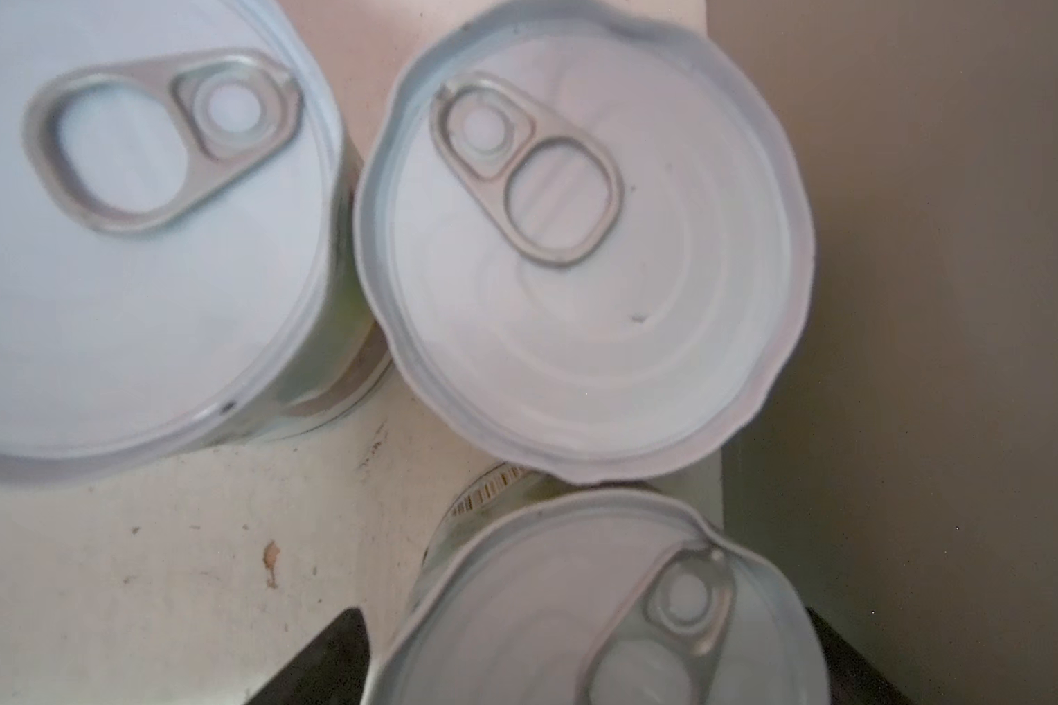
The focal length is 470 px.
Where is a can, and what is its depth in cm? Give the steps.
Position in the image: (586, 236)
Edges: (364, 169), (806, 314)
Span in the image = √((806 - 364)² + (314 - 169)²) = 465 px
True span ≈ 7.4 cm
Depth = focal length × true span / span in the image = 470 × 7.4 / 465 = 7.5 cm
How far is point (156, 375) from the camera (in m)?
0.063
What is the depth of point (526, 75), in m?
0.075
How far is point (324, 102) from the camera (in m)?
0.068
